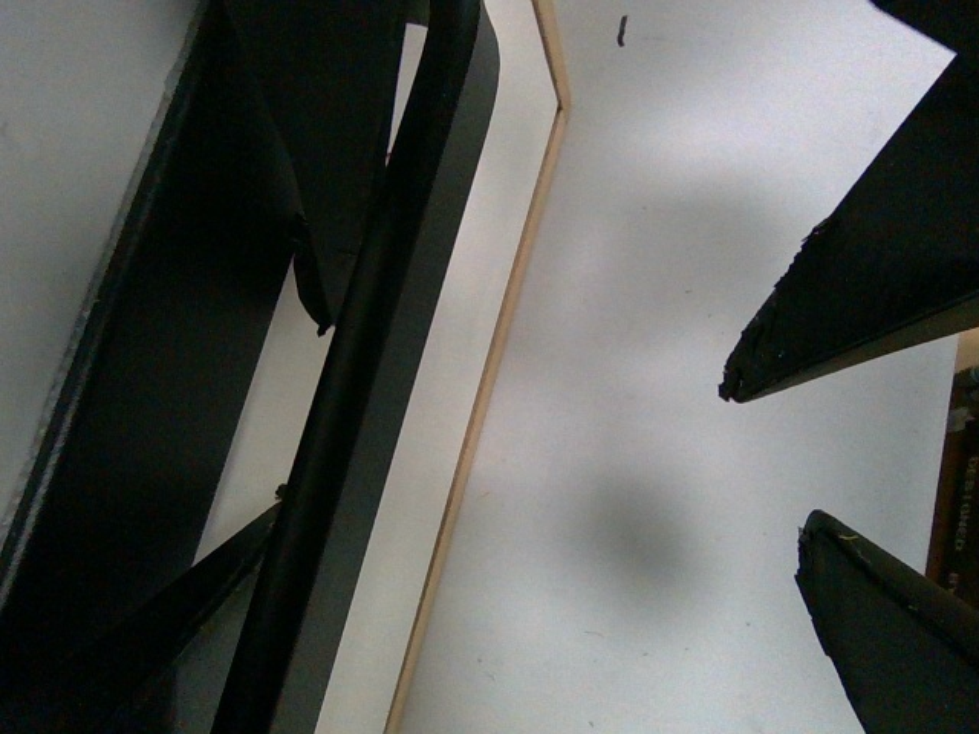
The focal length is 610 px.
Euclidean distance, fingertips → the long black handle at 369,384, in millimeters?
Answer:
That's about 46 millimeters.
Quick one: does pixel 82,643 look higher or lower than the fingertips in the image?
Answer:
Pixel 82,643 is lower in the image.
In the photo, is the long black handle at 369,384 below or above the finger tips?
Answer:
In the photo, the long black handle at 369,384 is above the finger tips.
